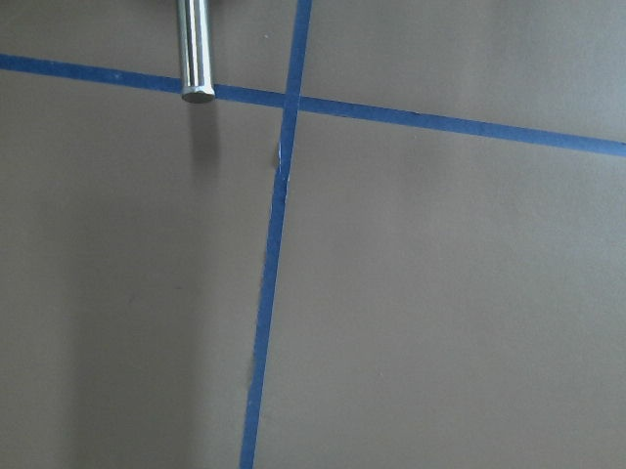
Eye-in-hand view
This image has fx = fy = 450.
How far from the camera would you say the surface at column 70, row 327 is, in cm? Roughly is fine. about 31 centimeters
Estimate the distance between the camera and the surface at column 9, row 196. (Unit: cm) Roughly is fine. about 30 centimeters
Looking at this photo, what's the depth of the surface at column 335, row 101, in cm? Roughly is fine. about 31 centimeters
